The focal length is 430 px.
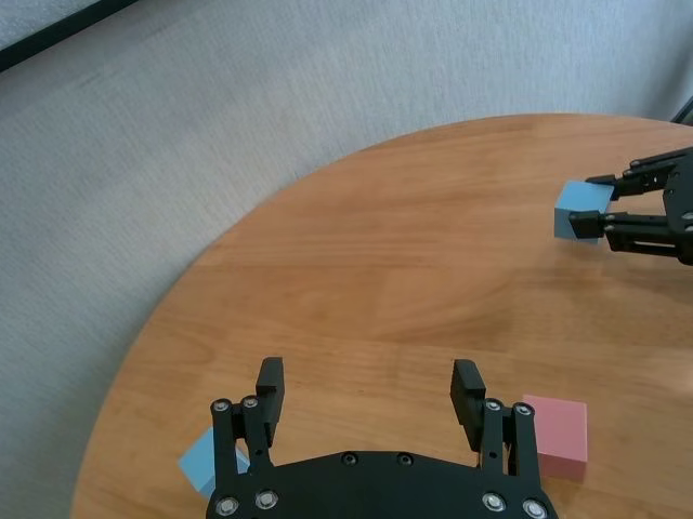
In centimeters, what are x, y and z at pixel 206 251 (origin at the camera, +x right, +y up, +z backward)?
(-15.7, 1.5, -49.4)

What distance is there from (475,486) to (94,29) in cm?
44.1

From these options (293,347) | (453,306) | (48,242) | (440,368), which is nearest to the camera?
(440,368)

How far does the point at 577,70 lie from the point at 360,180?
71.6 centimetres

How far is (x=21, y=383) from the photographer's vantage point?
1.396 feet

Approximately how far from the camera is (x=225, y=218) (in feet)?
1.661

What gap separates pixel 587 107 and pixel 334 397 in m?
1.018

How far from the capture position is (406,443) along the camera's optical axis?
26.1cm

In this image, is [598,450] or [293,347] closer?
[598,450]

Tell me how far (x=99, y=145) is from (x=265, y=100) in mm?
183

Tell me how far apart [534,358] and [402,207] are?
0.204 meters

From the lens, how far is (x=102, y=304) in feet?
1.474

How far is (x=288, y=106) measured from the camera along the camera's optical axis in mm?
507

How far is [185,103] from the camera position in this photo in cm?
43.2

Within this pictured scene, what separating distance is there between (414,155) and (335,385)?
0.946ft

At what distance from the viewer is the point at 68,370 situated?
451 millimetres

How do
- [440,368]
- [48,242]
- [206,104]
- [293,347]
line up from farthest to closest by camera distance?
1. [206,104]
2. [48,242]
3. [293,347]
4. [440,368]

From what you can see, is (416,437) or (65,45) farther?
(65,45)

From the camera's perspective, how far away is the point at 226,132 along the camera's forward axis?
0.470 m

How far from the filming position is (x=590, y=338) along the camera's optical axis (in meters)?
0.267

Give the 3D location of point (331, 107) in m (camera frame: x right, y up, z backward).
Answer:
(-0.012, 0.201, -0.545)

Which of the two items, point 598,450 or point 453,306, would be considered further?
point 453,306

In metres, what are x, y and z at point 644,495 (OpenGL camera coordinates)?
(0.147, -0.113, -0.204)
